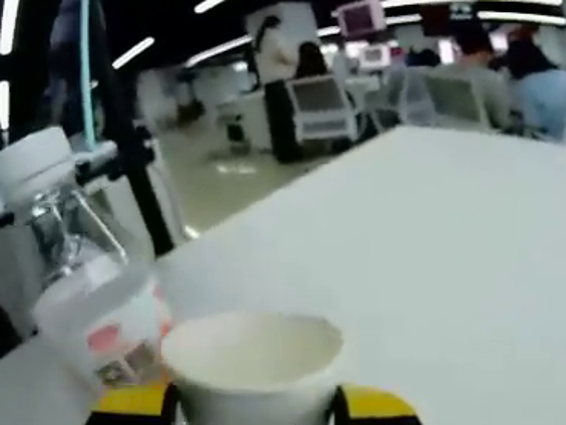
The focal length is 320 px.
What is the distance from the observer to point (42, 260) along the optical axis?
0.300 feet

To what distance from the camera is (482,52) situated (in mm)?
1391

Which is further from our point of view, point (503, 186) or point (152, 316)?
point (503, 186)

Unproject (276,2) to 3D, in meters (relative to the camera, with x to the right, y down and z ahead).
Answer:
(-0.007, -3.383, 4.447)

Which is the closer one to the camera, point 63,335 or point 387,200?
point 63,335

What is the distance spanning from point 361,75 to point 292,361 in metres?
3.398

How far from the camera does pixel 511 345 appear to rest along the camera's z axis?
0.551 feet

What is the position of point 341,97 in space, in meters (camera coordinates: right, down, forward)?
(0.439, -0.849, 2.279)

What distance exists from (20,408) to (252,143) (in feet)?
13.842

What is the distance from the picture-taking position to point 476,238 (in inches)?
11.47

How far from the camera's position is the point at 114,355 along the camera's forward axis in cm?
10.0

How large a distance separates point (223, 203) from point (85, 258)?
269.7cm

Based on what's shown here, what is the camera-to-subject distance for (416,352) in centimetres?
18.8

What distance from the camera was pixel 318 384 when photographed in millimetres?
84

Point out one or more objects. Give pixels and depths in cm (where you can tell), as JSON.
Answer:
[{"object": "white counter", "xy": [480, 269], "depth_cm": 24.8}, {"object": "clear plastic water bottle", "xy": [85, 272]}, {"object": "white paper cup", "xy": [250, 407], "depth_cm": 7.6}]

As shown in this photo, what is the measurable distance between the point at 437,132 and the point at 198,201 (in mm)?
2484

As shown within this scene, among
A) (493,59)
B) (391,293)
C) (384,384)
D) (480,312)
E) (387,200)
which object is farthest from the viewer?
(493,59)

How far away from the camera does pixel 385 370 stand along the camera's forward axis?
0.594 feet
